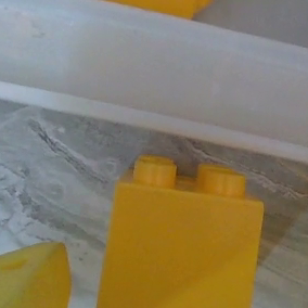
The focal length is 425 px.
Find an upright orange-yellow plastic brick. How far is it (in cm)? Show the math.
Pixel: (182, 262)
Endpoints: (105, 255), (255, 276)
Span in the image = sqrt((255 - 105)**2 + (276 - 255)**2) = 151 px
Physical span ~ 3.2 cm
Depth = focal length * physical span / span in the image = 425 * 3.2 / 151 = 9.0 cm
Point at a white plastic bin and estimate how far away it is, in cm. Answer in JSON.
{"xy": [130, 73], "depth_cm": 8.2}
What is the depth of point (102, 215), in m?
0.117
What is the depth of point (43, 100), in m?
0.087
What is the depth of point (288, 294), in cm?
11.9
